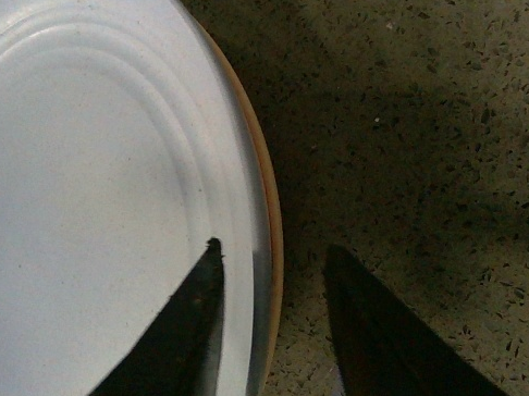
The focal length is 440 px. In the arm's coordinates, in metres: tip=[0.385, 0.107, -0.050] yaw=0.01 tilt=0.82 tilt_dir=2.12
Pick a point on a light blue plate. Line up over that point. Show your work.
Light blue plate: at (47, 200)
Going straight down, the gripper lands at: (270, 257)
Gap right in the picture ~ -0.103 m
Gap up in the picture ~ 0.016 m
Picture right, in the arm's axes = (cos(yaw), sin(yaw)) = (cos(0.01), sin(0.01)) = (1.000, 0.010)
Picture up, in the arm's axes = (-sin(yaw), cos(yaw)) = (-0.010, 1.000)
Move = gap right * picture right + gap up * picture up = -0.103 * (1.000, 0.010) + 0.016 * (-0.010, 1.000) = (-0.103, 0.015) m
Goal = tip + move = (0.385, 0.107) + (-0.103, 0.015) = (0.282, 0.122) m
Length of the move = sqrt((-0.103)**2 + 0.015**2) = 0.104 m
Lined up before the move (within 0.02 m)? 0.104 >= 0.02, so no
